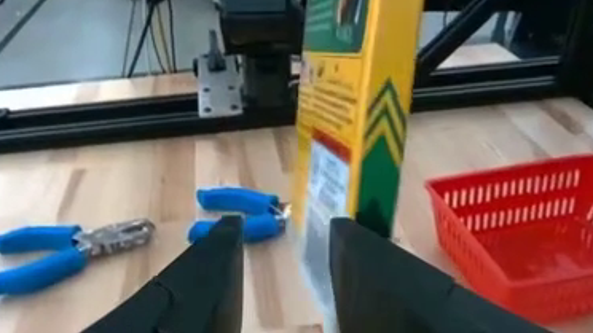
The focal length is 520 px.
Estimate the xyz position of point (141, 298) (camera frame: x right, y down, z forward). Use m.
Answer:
(-0.021, 0.018, 0.069)

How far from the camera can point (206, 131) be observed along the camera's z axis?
586 mm

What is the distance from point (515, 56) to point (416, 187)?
13.38 inches

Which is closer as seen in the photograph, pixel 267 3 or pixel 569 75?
pixel 267 3

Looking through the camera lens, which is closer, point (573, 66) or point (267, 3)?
point (267, 3)

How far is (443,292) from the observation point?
2.93 inches

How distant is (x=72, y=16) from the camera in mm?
3598

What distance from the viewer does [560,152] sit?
54.7 cm

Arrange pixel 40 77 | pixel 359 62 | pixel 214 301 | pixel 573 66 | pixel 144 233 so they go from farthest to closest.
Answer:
pixel 40 77 → pixel 573 66 → pixel 144 233 → pixel 359 62 → pixel 214 301

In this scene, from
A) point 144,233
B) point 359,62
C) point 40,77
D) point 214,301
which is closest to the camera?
point 214,301

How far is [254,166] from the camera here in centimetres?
53.1

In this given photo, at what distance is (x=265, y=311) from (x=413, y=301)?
1.046 ft

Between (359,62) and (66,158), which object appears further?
(66,158)

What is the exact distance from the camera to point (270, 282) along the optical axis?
1.310ft

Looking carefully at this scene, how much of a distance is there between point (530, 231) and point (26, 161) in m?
0.50

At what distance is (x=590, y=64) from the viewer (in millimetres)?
611

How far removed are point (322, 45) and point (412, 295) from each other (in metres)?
0.09

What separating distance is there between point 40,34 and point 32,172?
327.0 centimetres

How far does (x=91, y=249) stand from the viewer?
16.31 inches

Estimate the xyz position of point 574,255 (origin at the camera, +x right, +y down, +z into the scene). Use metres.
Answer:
(0.213, 0.069, 0.426)

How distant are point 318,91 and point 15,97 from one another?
65.4 centimetres

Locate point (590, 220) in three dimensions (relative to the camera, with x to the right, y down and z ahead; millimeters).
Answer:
(236, 43, 445)

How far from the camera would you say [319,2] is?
154 mm
